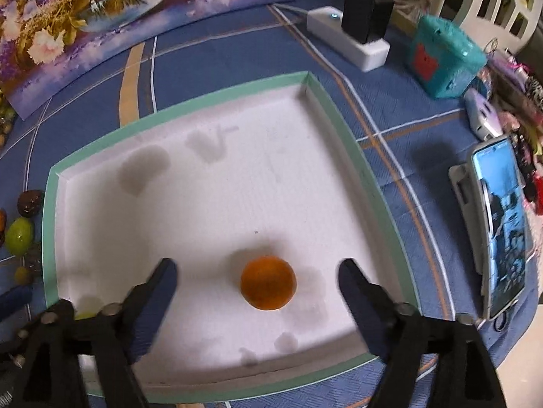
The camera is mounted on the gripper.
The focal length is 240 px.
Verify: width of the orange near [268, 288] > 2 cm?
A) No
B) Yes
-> B
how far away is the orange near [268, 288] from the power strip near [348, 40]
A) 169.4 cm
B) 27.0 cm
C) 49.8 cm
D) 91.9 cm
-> B
